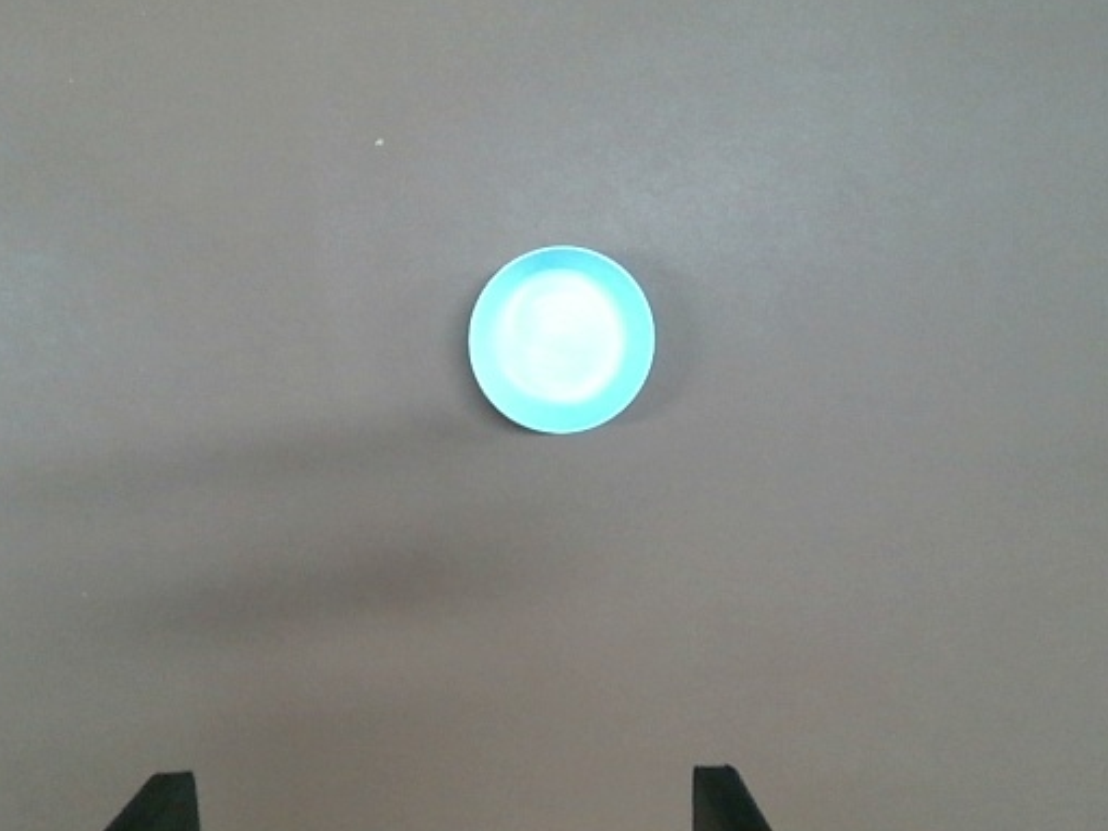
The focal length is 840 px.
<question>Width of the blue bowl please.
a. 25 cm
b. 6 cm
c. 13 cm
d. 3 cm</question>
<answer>c</answer>
